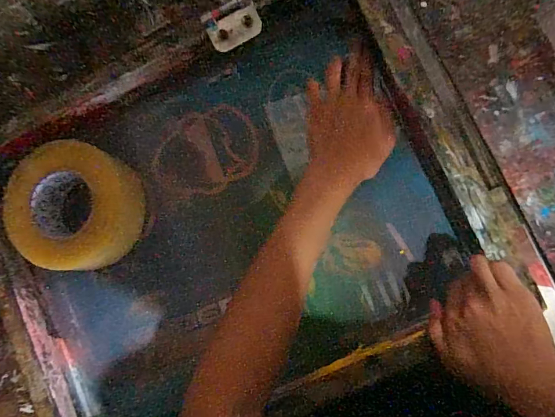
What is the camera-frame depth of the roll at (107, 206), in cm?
46.4
